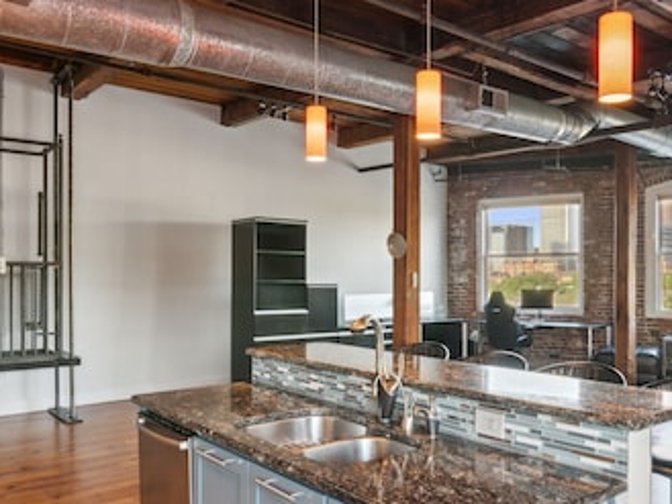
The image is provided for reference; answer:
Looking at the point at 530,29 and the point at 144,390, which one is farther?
the point at 144,390

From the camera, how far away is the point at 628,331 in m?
6.61

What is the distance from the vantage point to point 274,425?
8.19 ft

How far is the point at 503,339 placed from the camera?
25.1 ft

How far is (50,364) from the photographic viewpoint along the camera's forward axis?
18.1 ft

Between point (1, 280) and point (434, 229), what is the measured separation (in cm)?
581

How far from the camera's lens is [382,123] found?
7200 mm

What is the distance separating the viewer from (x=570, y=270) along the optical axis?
28.9ft

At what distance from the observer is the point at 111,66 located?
5.43 m

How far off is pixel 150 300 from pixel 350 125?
3044 mm

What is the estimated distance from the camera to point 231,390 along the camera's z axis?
120 inches

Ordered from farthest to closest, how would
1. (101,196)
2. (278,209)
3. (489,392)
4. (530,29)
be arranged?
(278,209)
(101,196)
(530,29)
(489,392)

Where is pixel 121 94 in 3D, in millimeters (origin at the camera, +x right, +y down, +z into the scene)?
(-2083, -1529, 6780)

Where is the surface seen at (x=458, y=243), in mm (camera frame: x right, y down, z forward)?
(1850, -111, 9799)

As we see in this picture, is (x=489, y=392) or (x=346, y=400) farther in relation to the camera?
(x=346, y=400)

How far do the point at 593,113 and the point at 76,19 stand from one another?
420 centimetres

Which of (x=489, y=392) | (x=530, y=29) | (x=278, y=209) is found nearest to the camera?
(x=489, y=392)

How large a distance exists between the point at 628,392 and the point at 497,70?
4059mm

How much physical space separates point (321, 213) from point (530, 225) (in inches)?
121

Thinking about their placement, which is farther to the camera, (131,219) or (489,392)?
(131,219)

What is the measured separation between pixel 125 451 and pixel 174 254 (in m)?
2.70

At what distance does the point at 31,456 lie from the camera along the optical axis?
4.77 metres

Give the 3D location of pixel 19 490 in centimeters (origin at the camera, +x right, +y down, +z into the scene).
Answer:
(-189, 144, 405)
